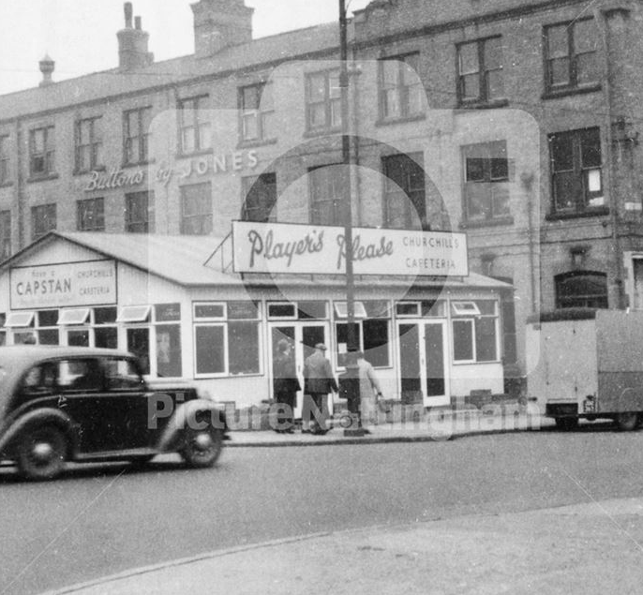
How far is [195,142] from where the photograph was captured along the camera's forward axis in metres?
42.3

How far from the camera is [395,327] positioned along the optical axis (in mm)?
29445

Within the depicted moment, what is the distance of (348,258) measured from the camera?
22.8m

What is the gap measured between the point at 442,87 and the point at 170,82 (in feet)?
40.0

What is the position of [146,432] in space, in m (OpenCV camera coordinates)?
(-2.26, 1.75, 15.61)

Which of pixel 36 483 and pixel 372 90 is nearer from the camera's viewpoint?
pixel 36 483

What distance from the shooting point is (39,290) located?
29.2m

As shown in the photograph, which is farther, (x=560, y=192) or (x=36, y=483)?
(x=560, y=192)

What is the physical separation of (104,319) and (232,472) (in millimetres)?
12933

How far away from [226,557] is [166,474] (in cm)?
659

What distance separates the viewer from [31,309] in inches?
1163

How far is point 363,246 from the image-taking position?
2882cm

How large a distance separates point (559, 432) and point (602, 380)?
4.39 ft

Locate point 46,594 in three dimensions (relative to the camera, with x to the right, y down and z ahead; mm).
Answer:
(-1741, 1879, 7680)

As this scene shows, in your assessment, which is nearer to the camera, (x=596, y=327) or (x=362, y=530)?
(x=362, y=530)

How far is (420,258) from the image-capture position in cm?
3011

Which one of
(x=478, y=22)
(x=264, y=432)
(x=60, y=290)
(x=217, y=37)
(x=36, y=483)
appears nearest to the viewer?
(x=36, y=483)

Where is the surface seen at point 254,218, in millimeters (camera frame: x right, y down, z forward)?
(-2266, -2663, 40383)

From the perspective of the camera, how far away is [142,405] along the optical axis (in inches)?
613

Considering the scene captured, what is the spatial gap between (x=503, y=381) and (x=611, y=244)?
15.5ft

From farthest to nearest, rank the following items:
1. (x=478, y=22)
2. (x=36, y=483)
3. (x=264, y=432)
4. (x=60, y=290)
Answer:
(x=478, y=22)
(x=60, y=290)
(x=264, y=432)
(x=36, y=483)

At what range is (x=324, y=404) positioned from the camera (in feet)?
75.8

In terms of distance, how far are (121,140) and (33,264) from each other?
1637 cm
